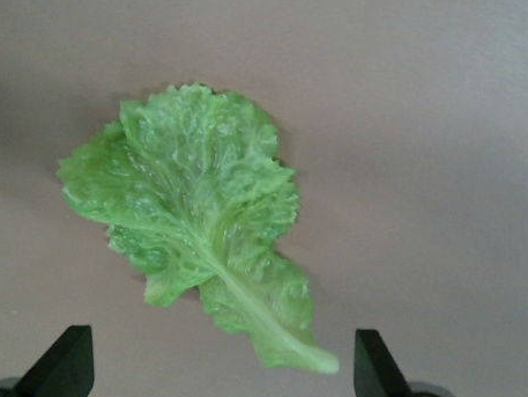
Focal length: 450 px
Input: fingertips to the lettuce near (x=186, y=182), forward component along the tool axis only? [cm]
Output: 6.5 centimetres.
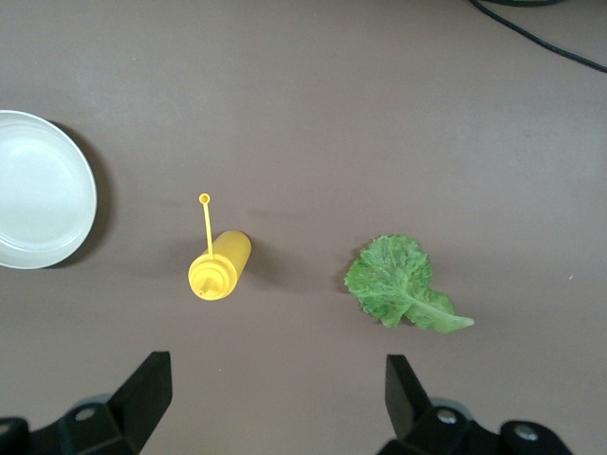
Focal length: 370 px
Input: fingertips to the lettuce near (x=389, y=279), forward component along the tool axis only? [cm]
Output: 31.4 centimetres.
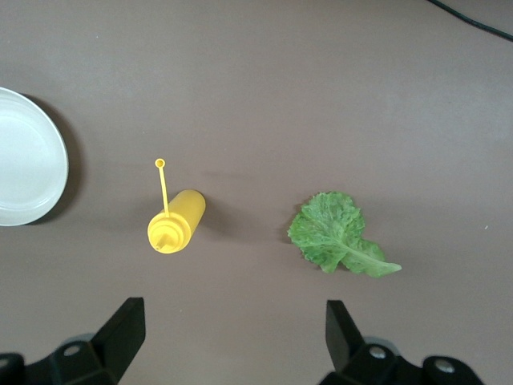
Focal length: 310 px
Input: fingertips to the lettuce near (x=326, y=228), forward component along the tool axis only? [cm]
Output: 29.7 centimetres.
